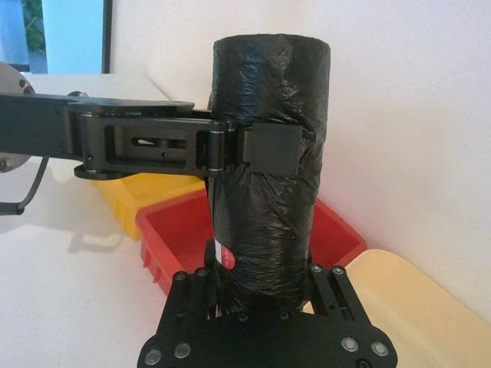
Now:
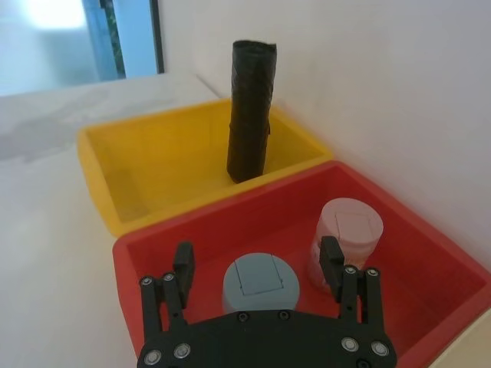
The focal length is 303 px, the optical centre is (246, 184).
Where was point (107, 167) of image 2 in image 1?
hidden
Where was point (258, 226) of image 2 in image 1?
hidden
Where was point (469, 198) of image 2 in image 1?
[357, 195]
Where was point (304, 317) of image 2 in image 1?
on the gripper
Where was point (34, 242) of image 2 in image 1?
[36, 216]
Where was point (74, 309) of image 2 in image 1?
[88, 267]
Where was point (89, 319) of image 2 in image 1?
[103, 273]
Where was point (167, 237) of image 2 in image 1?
[171, 212]
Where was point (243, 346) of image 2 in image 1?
on the gripper
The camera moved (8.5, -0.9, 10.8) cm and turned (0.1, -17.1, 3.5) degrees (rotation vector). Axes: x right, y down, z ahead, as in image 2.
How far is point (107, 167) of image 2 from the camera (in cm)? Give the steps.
Same point in image 1: hidden, so can't triangulate
Depth by eye ≈ 37.9 cm
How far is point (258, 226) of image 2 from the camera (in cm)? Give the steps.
Same point in image 1: hidden, so can't triangulate
Depth by eye ≈ 30.4 cm
